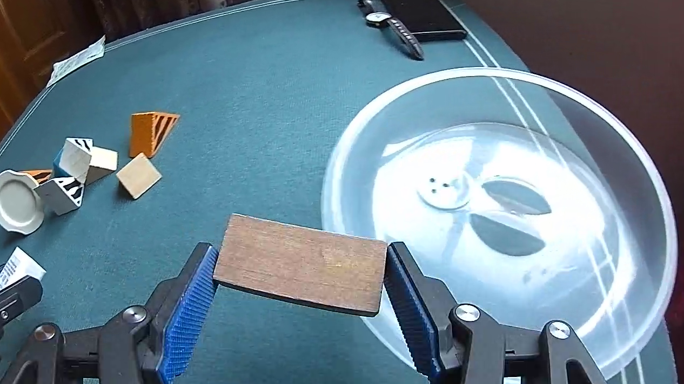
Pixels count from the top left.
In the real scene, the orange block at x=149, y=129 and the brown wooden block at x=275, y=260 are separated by 0.22 m, point to point.
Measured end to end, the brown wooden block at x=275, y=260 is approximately 0.06 m.
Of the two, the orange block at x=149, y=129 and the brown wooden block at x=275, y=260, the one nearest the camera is the brown wooden block.
